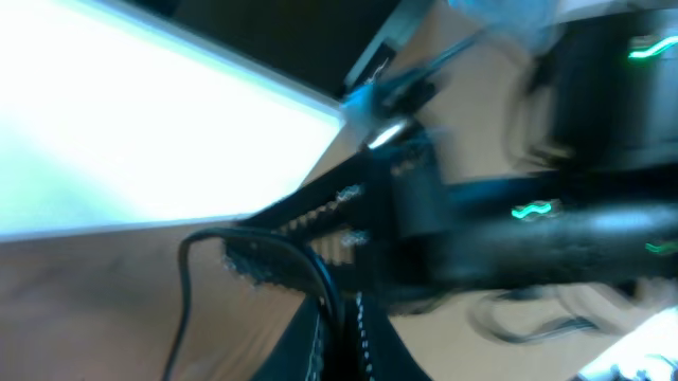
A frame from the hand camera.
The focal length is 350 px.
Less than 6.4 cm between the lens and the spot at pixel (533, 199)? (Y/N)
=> N
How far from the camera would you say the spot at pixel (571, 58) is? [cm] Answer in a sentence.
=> The spot at pixel (571, 58) has a depth from the camera of 13.2 cm.
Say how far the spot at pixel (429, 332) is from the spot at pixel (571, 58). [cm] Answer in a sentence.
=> The actual distance between the spot at pixel (429, 332) and the spot at pixel (571, 58) is close to 88.9 cm.
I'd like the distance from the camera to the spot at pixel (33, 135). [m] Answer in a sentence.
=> The camera is separated from the spot at pixel (33, 135) by 0.434 m.
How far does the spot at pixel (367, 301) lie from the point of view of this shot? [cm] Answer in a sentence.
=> Measured from the camera, the spot at pixel (367, 301) is 8.6 cm away.
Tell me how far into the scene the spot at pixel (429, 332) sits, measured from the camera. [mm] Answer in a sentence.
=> The spot at pixel (429, 332) has a depth from the camera of 901 mm.
